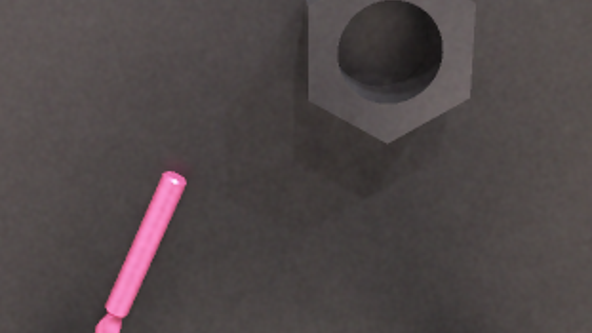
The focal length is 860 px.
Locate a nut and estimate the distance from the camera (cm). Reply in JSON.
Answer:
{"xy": [415, 90], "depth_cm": 14.2}

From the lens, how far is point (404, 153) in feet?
0.512

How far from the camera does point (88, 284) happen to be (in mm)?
163

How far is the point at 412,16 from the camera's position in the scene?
0.149 meters

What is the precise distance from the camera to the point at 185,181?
154 millimetres

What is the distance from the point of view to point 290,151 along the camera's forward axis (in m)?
0.156
